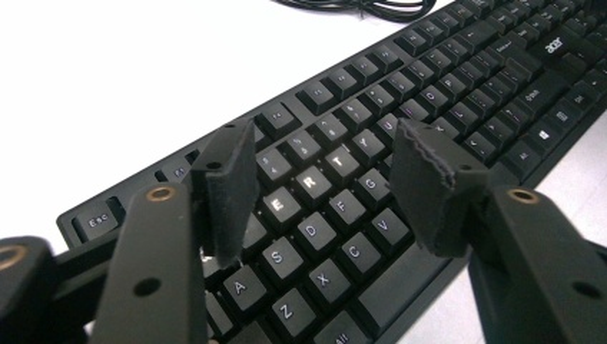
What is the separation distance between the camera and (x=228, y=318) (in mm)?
119

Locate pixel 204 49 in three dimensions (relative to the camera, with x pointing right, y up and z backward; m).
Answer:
(-0.069, 0.085, -0.216)

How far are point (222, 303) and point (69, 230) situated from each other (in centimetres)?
7.2

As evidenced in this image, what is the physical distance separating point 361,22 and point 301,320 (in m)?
0.224

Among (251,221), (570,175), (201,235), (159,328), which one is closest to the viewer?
(159,328)

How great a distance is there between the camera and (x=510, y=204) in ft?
0.231

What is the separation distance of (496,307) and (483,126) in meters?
0.141

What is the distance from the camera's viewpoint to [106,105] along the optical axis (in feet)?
0.602

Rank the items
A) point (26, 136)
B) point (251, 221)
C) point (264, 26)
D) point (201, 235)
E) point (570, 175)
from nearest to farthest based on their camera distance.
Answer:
point (201, 235), point (251, 221), point (26, 136), point (570, 175), point (264, 26)

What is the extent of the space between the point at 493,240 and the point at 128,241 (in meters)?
0.079

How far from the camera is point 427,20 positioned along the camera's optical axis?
0.732 feet

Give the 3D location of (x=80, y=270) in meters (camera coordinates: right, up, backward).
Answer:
(-0.050, -0.022, -0.069)

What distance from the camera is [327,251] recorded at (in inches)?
5.37

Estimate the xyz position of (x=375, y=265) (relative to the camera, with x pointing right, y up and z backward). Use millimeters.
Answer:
(32, -41, -134)

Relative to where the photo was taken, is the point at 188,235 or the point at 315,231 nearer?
the point at 188,235

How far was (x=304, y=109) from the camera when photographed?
0.174 m

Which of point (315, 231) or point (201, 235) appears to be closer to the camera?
point (201, 235)

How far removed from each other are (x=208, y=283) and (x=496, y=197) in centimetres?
10.5

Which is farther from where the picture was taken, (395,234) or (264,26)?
(264,26)

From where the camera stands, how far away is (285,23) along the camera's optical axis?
23.9 cm

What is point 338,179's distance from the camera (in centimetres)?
15.2

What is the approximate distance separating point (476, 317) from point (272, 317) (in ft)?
0.317

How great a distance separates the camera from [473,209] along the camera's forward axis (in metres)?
0.077
